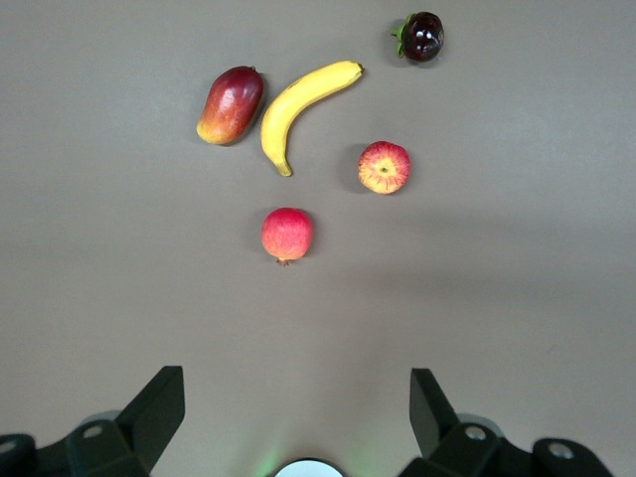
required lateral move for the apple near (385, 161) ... right
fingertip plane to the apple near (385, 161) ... 37.8 centimetres
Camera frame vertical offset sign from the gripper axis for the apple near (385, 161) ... up
